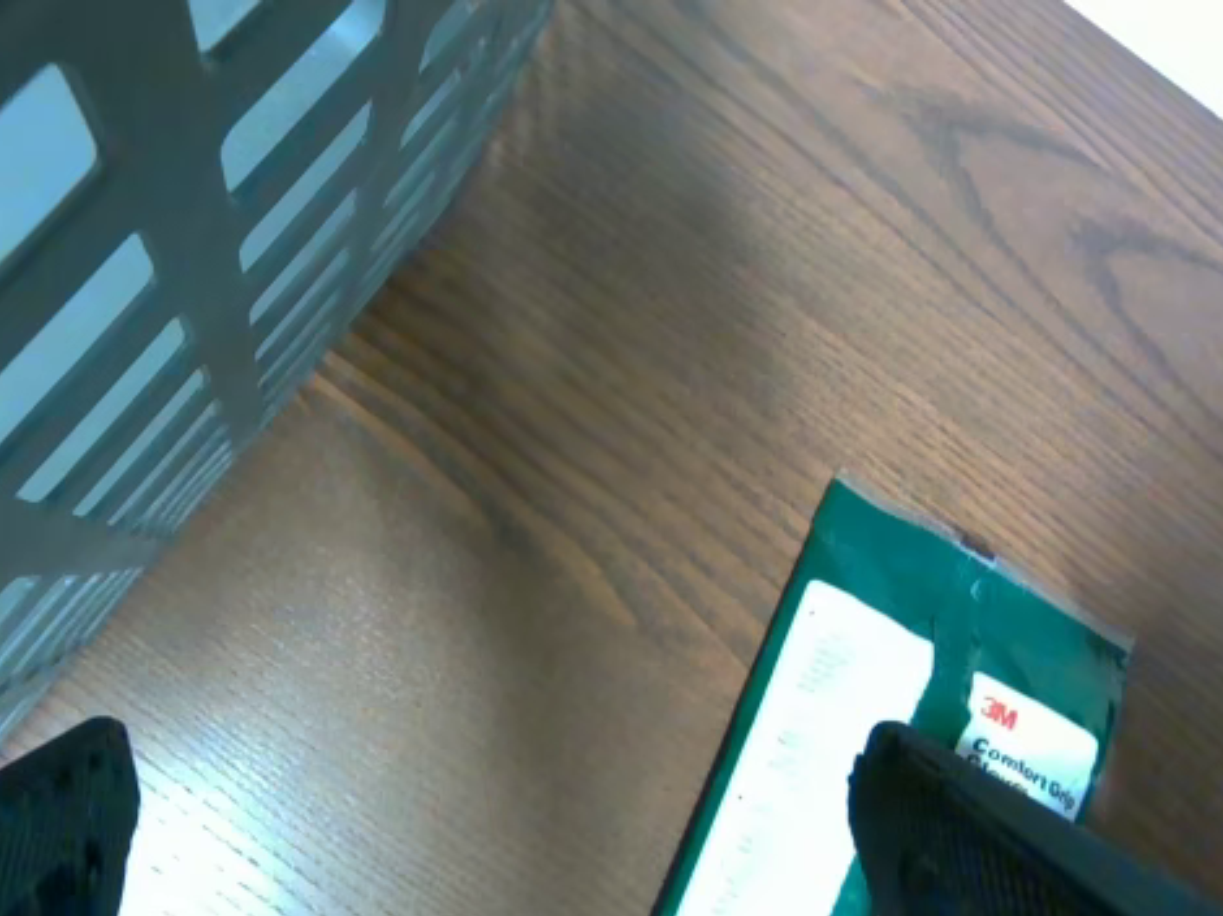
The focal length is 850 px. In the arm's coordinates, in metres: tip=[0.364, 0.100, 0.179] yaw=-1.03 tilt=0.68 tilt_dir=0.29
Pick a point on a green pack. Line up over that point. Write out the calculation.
Green pack: at (917, 638)
Spot straight below the gripper: (370, 685)
Gap right in the picture ≈ 0.193 m
Gap up in the picture ≈ 0.016 m
Picture right, in the arm's axes = (cos(yaw), sin(yaw)) = (cos(-1.03), sin(-1.03)) = (0.515, -0.857)
Picture up, in the arm's axes = (-sin(yaw), cos(yaw)) = (0.857, 0.515)
Move = gap right · picture right + gap up · picture up = 0.193 · (0.515, -0.857) + 0.016 · (0.857, 0.515) = (0.113, -0.157) m
Goal = tip + move = (0.364, 0.100) + (0.113, -0.157) = (0.477, -0.057) m
Distance to move = √(0.113² + (-0.157)²) = 0.193 m
Lined up before moving (within 0.02 m)? 0.193 ≥ 0.02, so no
